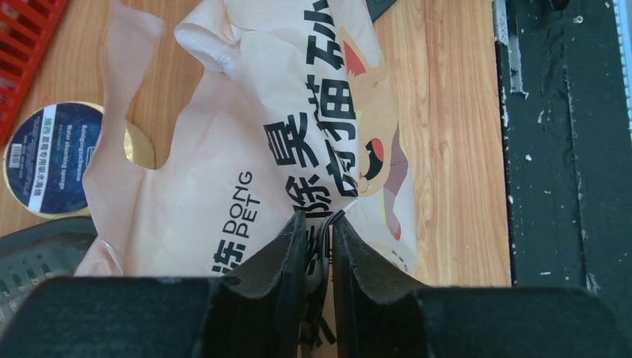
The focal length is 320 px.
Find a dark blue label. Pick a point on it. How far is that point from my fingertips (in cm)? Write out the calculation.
Where the fingertips would meet: at (318, 220), depth ≈ 14.9 cm
Dark blue label: at (54, 142), depth ≈ 26.5 cm
Ahead = object depth − fingertip depth = 26.5 − 14.9 = 11.6 cm
Right of the fingertips ≈ -22.2 cm
Down from the fingertips ≈ -5.1 cm
Total distance = √(ahead² + right² + down²) = √(11.6² + (-22.2)² + (-5.1)²) = 25.6 cm
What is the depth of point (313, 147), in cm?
12.8
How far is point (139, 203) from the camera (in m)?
0.157
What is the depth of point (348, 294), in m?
0.070
